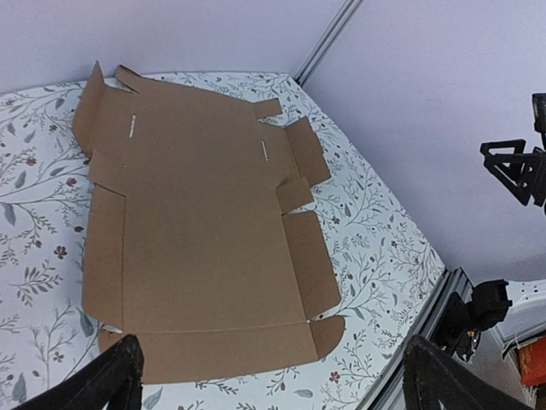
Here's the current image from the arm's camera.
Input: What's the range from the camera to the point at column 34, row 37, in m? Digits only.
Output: 0.328
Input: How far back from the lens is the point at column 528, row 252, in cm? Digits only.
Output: 57.6
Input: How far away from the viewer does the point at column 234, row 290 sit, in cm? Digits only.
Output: 39.2
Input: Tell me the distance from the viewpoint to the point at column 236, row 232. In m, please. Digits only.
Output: 0.449
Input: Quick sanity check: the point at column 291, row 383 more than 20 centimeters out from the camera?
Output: yes
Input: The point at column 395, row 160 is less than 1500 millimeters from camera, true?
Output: yes
